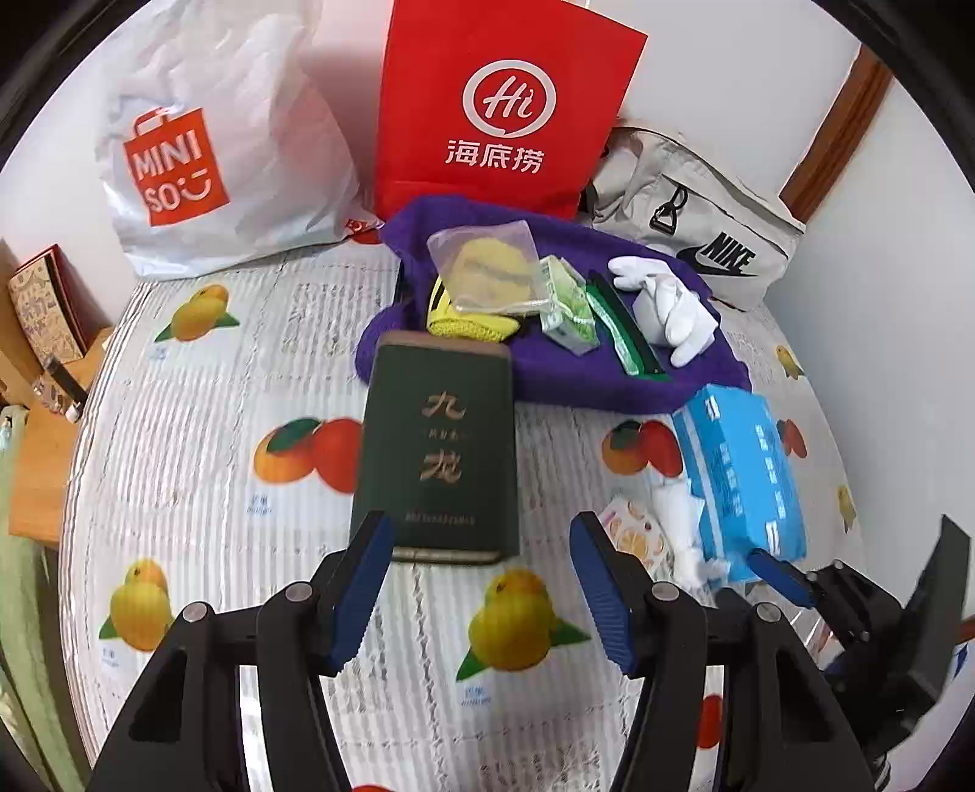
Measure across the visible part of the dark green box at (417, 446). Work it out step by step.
Physical span ≈ 7.6 cm
Edge pixels: (361, 442), (516, 455)
Apparent span = √((516 − 361)² + (455 − 442)²) = 156 px
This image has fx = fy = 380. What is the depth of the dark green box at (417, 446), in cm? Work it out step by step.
Depth = focal length × physical span / apparent span = 380 × 7.6 / 156 = 18.5 cm
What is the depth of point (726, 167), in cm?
29.6
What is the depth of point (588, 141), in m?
0.289
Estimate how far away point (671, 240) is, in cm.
36.6
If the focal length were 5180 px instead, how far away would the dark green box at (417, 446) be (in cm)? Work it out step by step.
Depth = focal length × physical span / apparent span = 5180 × 7.6 / 156 = 252.4 cm
